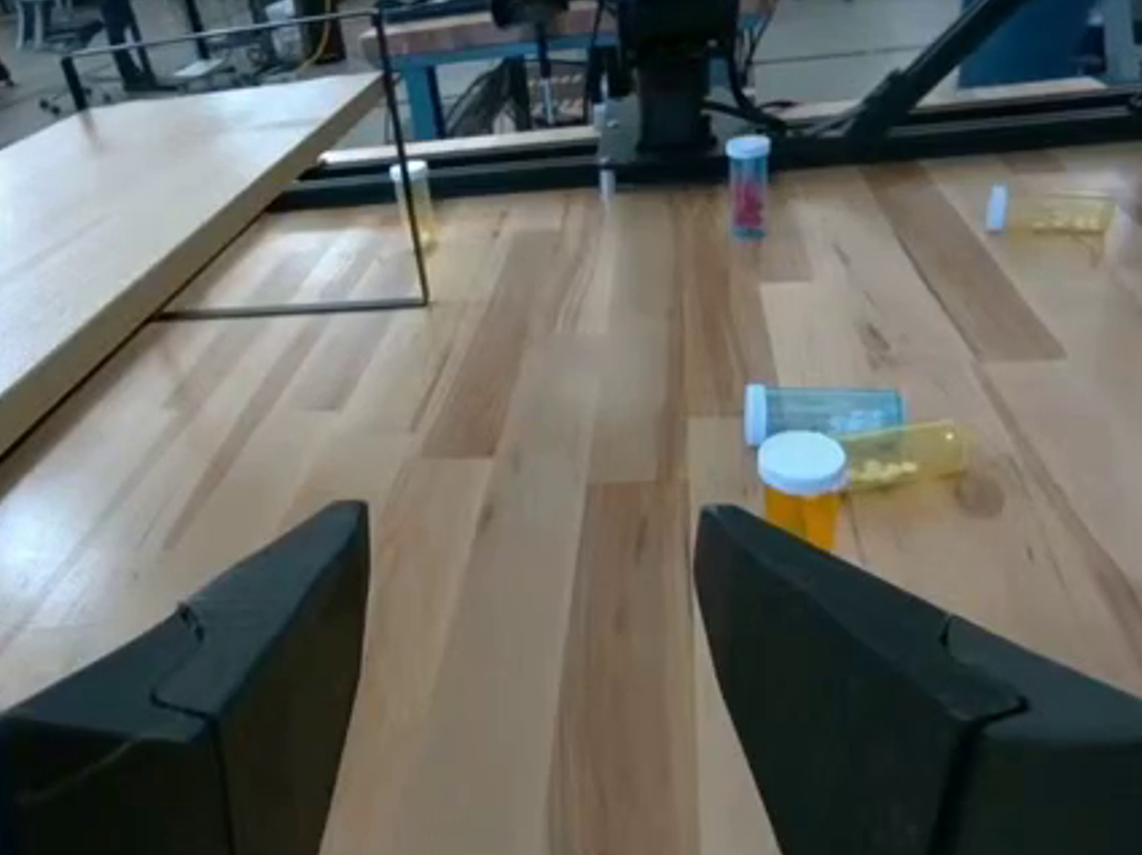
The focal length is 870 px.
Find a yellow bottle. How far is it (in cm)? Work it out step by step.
Pixel: (802, 458)
Opposite edges: (767, 492), (839, 492)
Apparent span = 839 - 767 = 72 px
True span ≈ 2.2 cm
Depth = focal length · true span / apparent span = 870 · 2.2 / 72 = 26.6 cm
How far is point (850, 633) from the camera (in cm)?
7.3
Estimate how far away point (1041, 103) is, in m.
0.655
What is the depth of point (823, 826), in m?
0.078
